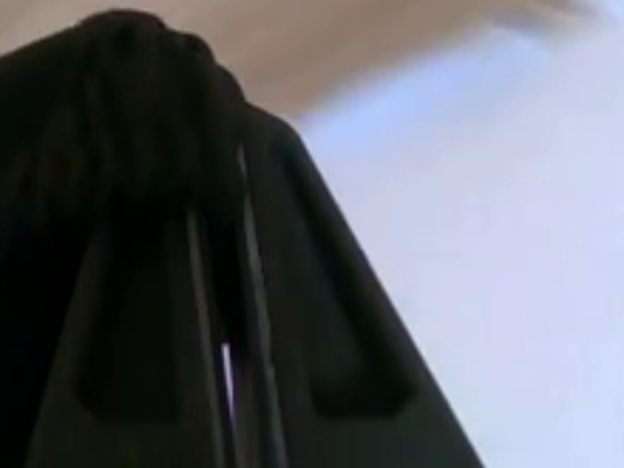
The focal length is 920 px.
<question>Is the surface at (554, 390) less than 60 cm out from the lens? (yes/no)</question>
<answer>no</answer>
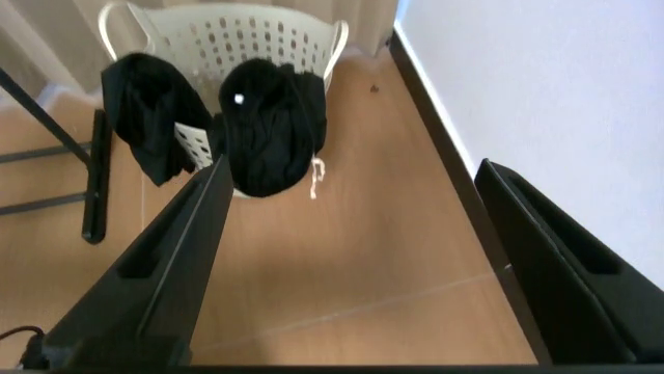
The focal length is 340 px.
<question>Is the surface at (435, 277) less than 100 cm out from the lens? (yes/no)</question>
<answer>yes</answer>
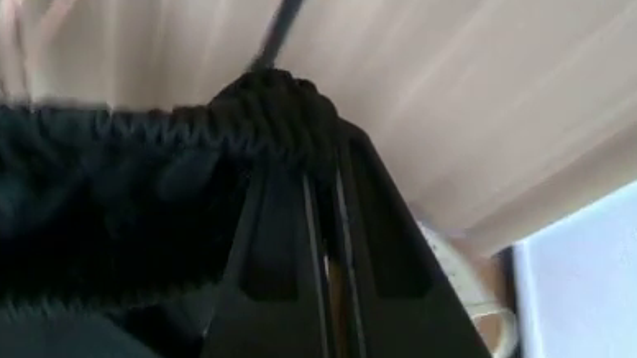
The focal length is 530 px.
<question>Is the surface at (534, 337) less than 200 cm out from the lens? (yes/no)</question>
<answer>yes</answer>
